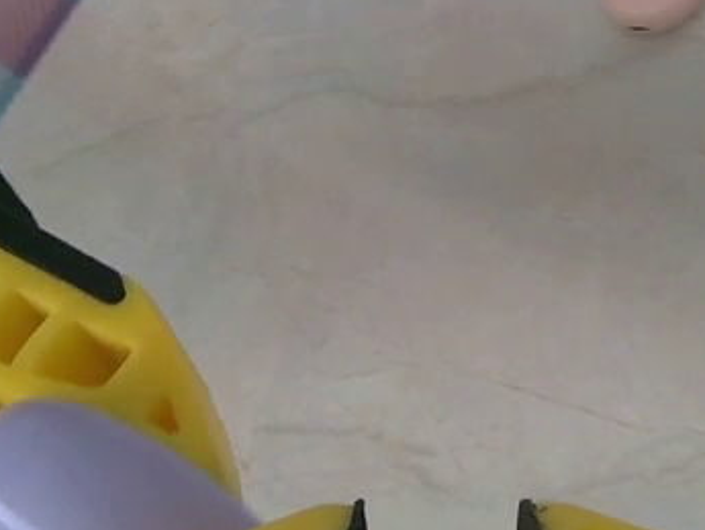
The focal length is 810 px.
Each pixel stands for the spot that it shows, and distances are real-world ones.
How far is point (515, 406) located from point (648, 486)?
65 mm

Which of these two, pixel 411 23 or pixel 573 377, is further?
pixel 411 23

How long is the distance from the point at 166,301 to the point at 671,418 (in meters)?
0.30

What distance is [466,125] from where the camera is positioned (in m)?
0.41

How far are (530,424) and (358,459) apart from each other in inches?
3.34

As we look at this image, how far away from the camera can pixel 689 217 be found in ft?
1.07

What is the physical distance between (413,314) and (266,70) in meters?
0.22

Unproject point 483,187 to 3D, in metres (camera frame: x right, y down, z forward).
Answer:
(0.065, -0.038, 0.390)

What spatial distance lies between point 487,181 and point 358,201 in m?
0.08

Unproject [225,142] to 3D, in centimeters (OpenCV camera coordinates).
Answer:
(-7.9, -7.8, 51.4)

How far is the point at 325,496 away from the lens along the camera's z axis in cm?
37.5

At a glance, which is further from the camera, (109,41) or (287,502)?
(109,41)

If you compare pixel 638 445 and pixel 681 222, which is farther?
pixel 681 222

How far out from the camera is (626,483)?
30.1cm

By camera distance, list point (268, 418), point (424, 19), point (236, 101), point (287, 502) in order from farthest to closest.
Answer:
1. point (236, 101)
2. point (424, 19)
3. point (268, 418)
4. point (287, 502)

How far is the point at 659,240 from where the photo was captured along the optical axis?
1.081ft

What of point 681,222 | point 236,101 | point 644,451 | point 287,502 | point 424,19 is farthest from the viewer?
point 236,101

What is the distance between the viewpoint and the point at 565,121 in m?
0.38

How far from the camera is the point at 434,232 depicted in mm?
398

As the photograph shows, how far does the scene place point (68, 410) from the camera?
4.46 inches

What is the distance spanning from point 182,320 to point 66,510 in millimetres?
375

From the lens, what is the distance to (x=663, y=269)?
32.4 centimetres

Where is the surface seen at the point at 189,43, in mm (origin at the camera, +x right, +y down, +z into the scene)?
(-115, -158, 580)
